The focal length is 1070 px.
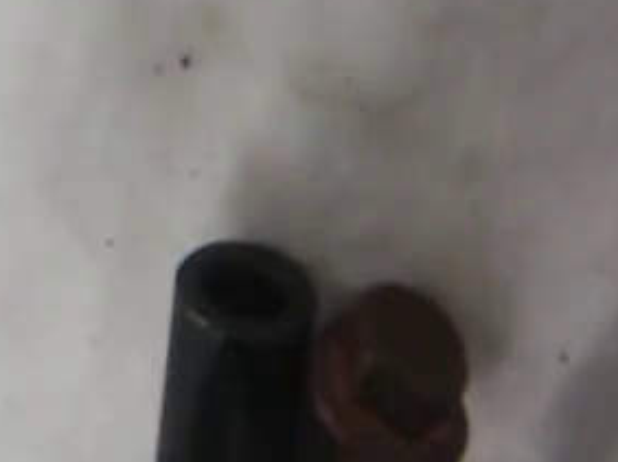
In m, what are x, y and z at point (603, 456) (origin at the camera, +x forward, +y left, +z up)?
(0.116, -0.032, -0.025)

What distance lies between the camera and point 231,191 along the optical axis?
11.8 cm

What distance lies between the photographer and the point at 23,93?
0.123m

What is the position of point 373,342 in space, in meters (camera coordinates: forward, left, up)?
(0.105, -0.006, -0.011)

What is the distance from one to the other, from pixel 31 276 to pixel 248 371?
40mm

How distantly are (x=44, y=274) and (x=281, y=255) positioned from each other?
3.4 cm

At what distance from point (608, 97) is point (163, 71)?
0.046 metres

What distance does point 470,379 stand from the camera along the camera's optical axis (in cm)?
11.7

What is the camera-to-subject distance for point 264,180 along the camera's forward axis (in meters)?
0.117

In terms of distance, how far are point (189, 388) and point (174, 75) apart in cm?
3.4

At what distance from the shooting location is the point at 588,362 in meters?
0.113

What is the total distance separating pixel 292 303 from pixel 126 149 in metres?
0.029

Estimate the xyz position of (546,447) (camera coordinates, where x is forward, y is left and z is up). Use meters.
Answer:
(0.117, -0.026, -0.024)

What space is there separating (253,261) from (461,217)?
0.022 metres

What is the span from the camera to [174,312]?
104 millimetres

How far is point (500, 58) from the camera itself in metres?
0.104

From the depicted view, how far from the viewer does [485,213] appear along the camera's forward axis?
0.361ft

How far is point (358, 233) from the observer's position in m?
0.115
